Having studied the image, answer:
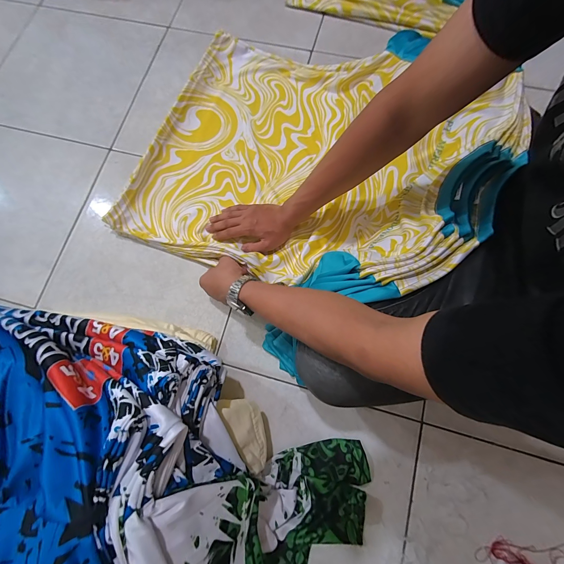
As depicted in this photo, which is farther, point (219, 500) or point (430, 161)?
point (430, 161)

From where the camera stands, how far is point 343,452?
476mm

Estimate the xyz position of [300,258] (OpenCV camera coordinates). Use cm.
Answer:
(3.7, -4.6, 54.9)

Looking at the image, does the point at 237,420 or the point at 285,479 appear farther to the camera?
the point at 285,479

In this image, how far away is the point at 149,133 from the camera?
667mm

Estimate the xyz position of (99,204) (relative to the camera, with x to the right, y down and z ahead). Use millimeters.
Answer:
(-408, -175, 617)

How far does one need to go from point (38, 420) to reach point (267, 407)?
331 millimetres

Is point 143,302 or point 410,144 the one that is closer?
point 410,144

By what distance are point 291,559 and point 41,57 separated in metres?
1.245

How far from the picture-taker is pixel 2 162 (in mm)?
645

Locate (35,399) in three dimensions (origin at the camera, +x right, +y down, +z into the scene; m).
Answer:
(-0.328, 0.157, 0.367)

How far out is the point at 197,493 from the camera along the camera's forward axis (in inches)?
11.50

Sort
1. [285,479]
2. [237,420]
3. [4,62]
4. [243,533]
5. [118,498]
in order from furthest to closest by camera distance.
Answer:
[4,62] → [285,479] → [237,420] → [243,533] → [118,498]

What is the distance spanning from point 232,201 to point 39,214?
1.441ft

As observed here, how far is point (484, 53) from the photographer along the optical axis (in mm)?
251

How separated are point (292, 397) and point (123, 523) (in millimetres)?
310

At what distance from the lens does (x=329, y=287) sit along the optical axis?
409 millimetres

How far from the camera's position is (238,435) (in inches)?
15.95

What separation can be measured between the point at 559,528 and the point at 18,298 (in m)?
1.053

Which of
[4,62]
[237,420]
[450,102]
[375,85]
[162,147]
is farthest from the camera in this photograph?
[4,62]

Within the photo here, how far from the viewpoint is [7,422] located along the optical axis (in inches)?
13.77

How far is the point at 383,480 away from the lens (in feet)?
1.565

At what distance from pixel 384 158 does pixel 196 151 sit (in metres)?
0.442
